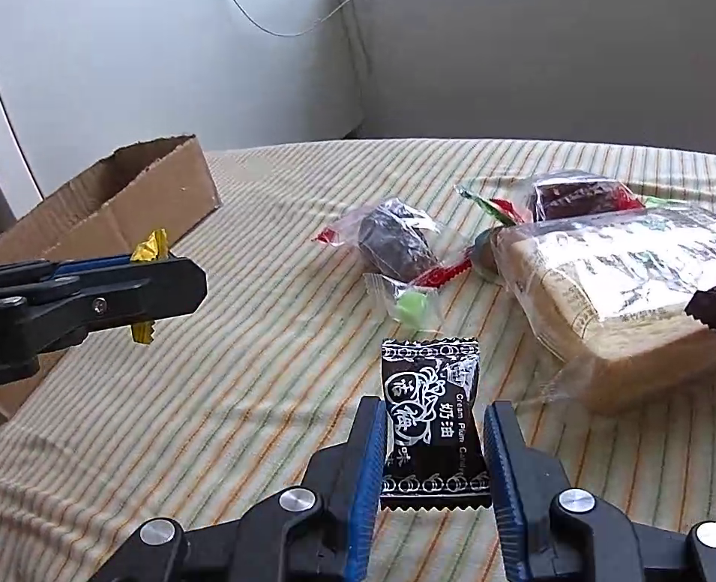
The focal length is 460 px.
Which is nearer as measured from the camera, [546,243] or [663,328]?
[663,328]

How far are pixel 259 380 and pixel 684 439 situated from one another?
17.5cm

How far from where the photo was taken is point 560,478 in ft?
0.27

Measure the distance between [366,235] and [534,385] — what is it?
0.380 ft

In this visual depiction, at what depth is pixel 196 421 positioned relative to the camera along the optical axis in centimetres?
19.3

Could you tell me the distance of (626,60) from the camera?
55.0 centimetres

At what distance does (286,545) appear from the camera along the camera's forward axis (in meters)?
0.07

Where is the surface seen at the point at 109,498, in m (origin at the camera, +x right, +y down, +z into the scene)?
(-0.113, 0.089, 0.169)

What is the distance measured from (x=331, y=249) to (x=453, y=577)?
0.20 meters

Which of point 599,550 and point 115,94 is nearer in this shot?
point 599,550

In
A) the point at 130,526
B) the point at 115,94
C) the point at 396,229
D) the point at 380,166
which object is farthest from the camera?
the point at 115,94

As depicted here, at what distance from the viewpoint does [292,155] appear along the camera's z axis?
0.42 metres

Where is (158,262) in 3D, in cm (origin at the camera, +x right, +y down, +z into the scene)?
(-6.5, -0.9, 14.0)

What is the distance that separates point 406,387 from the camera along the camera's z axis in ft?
0.39

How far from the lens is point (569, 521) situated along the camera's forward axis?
67 mm

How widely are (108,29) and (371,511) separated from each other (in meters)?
0.56

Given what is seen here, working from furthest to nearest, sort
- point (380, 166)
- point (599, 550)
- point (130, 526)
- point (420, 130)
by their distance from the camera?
point (420, 130)
point (380, 166)
point (130, 526)
point (599, 550)

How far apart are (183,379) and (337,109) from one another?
702 millimetres

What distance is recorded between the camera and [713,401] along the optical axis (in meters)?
0.13

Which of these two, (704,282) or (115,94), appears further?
(115,94)

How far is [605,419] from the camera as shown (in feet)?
0.46

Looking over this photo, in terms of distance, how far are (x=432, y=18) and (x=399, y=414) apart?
0.75 metres

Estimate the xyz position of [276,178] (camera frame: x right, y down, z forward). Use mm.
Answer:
(-73, -97, 394)
